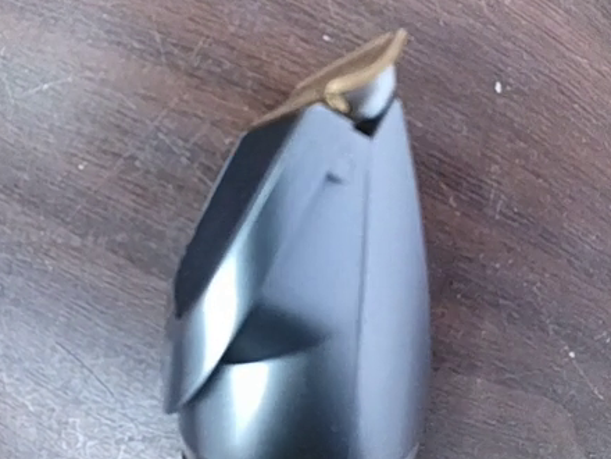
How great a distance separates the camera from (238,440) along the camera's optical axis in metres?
0.06

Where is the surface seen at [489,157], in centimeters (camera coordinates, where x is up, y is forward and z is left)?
(1.4, 8.7, -3.6)

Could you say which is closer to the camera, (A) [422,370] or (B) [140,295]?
(A) [422,370]

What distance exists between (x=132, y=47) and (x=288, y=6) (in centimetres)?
3.1

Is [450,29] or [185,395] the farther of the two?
[450,29]

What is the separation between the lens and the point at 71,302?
0.09 meters

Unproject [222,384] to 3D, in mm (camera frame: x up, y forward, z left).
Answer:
(-21, 60, 11)

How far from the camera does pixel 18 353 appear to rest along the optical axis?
91mm

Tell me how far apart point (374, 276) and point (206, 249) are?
22mm

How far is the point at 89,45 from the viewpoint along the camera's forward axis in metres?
0.08

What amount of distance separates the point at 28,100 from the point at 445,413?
0.11m

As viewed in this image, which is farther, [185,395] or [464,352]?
[464,352]

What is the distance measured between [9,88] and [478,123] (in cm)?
9.7

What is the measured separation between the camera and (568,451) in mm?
96

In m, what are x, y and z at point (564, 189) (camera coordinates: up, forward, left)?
(0.009, 0.088, -0.054)

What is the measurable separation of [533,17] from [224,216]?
76 mm

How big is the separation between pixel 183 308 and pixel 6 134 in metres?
0.06

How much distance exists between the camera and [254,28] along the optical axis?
0.275 feet

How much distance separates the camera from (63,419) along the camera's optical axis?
93 mm

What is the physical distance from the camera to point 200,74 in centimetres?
8.5

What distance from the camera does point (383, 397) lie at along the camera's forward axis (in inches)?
2.44
